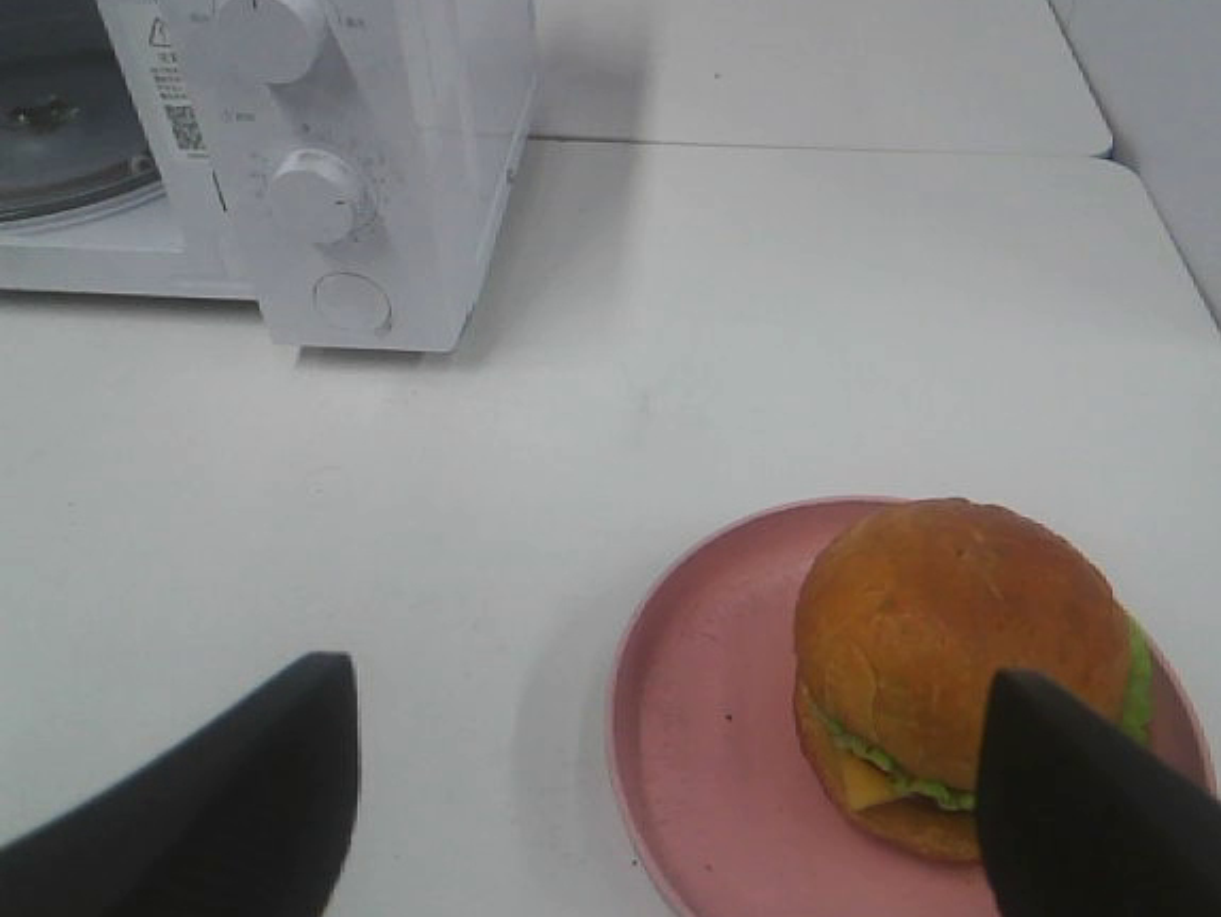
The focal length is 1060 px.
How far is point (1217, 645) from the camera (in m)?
0.431
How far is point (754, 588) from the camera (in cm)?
43.2
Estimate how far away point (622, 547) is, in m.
0.460
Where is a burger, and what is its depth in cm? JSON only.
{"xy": [962, 654], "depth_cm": 30.6}
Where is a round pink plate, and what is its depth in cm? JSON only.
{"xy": [703, 777], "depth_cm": 37.9}
